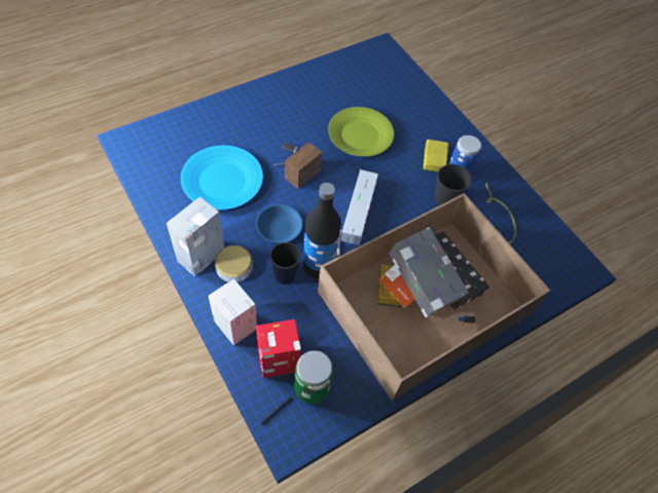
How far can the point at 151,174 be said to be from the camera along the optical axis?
1553 millimetres

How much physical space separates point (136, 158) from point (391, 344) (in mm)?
815

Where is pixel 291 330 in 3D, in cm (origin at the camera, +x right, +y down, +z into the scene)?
(-7.5, 16.8, 121.5)

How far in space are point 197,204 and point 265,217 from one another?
0.723 feet

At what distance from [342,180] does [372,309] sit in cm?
38.0

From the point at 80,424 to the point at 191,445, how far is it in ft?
1.263

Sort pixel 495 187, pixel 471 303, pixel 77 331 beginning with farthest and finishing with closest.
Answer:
pixel 77 331
pixel 495 187
pixel 471 303

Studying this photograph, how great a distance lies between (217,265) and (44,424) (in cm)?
111.4

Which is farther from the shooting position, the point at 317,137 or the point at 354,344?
the point at 317,137

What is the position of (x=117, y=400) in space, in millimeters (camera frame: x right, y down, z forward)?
(-734, 534, 2102)

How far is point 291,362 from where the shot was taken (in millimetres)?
1243

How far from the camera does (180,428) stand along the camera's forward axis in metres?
2.064

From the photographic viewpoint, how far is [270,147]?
1.627m

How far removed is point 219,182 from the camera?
1.549m

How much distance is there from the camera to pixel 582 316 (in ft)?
7.863

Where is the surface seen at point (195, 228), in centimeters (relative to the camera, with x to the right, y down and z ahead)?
(-28.2, -3.8, 128.3)

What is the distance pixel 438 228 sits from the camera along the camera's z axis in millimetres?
1508

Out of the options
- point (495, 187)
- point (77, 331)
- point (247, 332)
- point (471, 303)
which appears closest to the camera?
point (247, 332)

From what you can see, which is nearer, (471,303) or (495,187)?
(471,303)

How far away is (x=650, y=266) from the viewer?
254.5cm

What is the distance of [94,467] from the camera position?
6.497 ft

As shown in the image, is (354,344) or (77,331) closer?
(354,344)

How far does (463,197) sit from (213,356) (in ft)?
2.243
